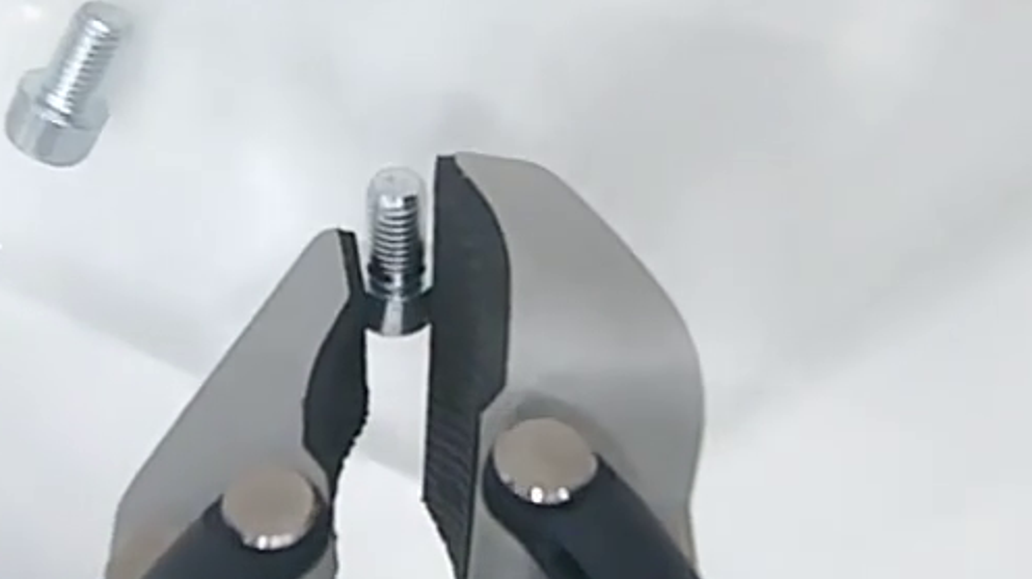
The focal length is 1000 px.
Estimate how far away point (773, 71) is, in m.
0.13
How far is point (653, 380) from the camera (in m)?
0.09
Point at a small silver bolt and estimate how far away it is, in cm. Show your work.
Location: (395, 225)
Edges: (396, 167), (396, 337)
Apparent size = 337 − 167 = 170 px
True size ≈ 2.1 cm
Distance = focal length × true size / apparent size = 1000 × 2.1 / 170 = 12.4 cm
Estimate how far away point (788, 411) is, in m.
0.17
